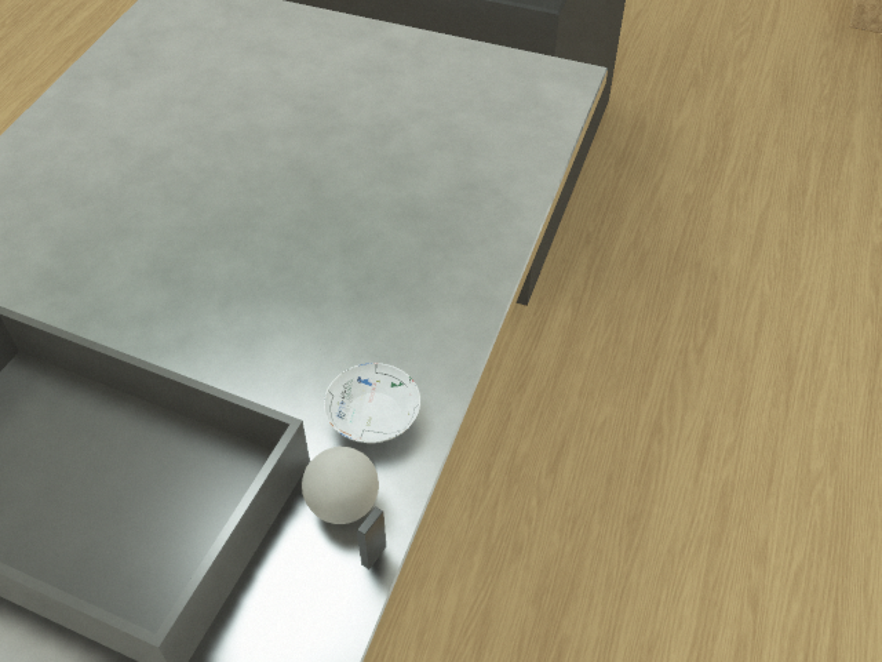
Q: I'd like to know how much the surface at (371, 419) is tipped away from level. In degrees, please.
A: 0°
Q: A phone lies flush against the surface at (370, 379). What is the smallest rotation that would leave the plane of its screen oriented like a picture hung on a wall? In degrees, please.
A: 43°
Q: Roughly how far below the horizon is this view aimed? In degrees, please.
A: 50°
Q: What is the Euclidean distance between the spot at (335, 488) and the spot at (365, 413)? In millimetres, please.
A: 140 millimetres
